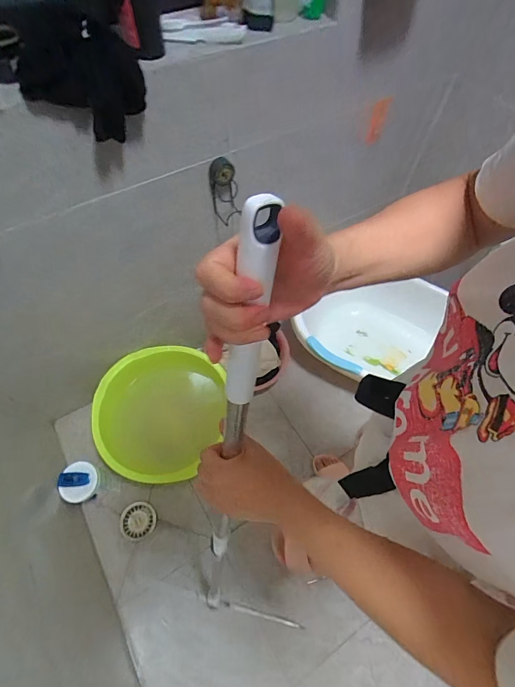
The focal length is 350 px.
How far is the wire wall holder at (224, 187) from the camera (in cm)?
87.1
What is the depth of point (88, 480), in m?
1.062
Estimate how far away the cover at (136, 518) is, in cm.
112.2
